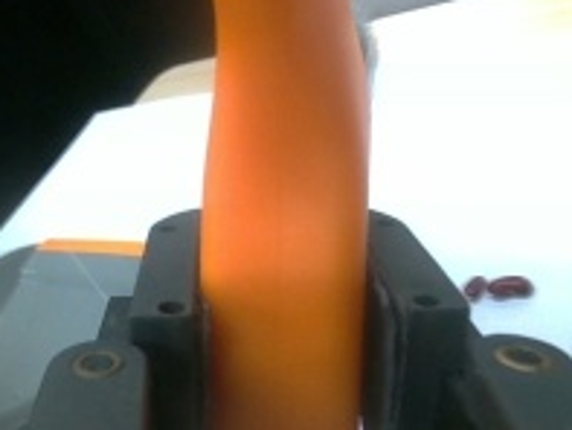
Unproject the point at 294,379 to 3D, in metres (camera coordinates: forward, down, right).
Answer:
(0.083, 0.021, 0.001)

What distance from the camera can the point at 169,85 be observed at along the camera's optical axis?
2.013 feet

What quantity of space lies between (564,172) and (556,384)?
243mm

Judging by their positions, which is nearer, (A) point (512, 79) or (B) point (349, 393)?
(B) point (349, 393)

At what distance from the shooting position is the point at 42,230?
0.480 m

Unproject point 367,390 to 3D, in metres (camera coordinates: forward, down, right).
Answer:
(0.085, 0.023, 0.011)

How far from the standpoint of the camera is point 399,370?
0.077 meters

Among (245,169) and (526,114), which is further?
(526,114)

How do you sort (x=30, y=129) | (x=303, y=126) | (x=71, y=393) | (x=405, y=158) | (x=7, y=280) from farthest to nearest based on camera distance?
(x=30, y=129) > (x=7, y=280) > (x=405, y=158) > (x=303, y=126) > (x=71, y=393)

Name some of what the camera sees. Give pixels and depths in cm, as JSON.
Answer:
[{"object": "orange handle", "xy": [283, 167], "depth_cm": 8.2}]

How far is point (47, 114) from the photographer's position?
49.80 inches

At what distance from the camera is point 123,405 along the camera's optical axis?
0.197ft

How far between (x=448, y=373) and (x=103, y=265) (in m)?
0.340

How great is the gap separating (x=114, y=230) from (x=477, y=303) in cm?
25.9

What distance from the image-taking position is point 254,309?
0.082 m

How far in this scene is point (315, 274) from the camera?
8.2 centimetres

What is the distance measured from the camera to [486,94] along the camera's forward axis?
0.353m
